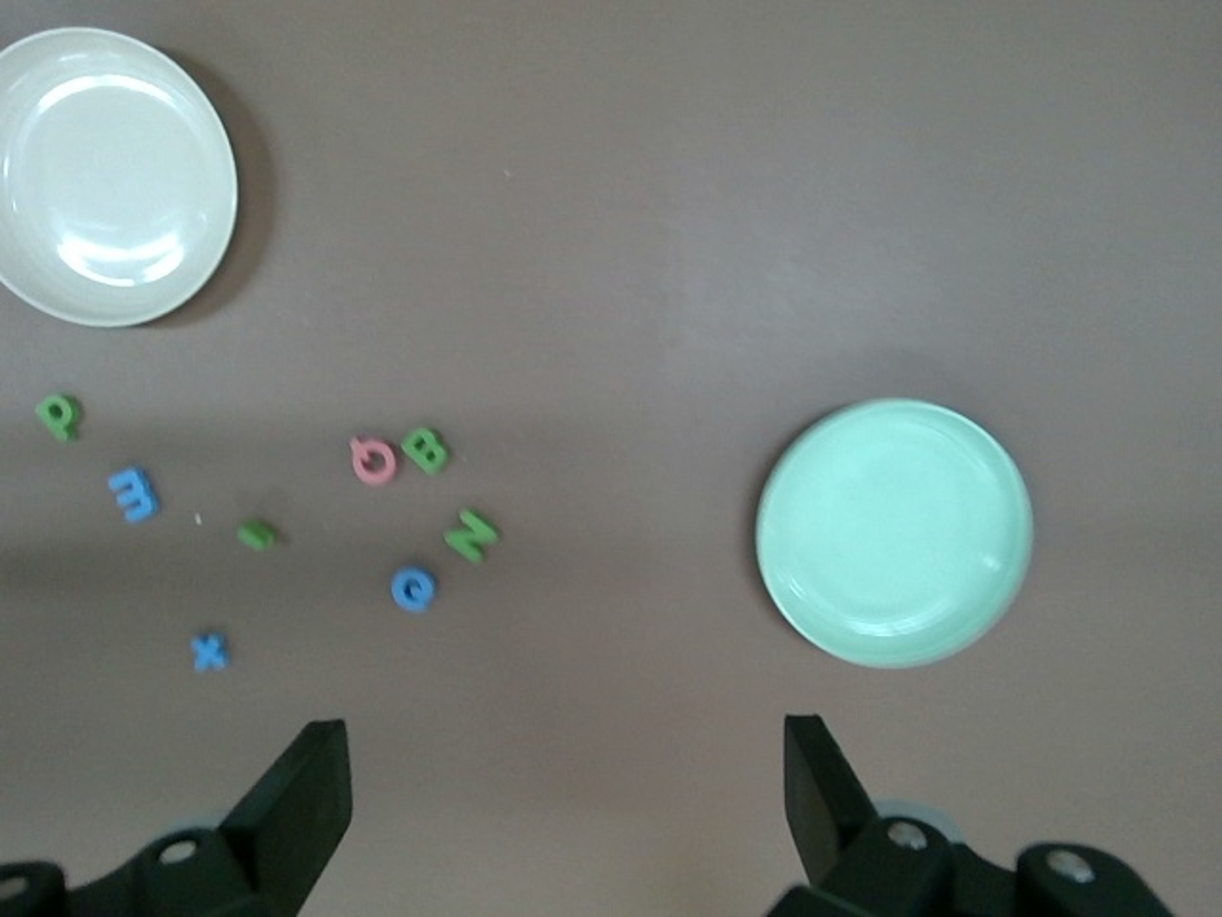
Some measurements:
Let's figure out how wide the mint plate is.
about 8.0 in

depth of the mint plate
about 22.0 in

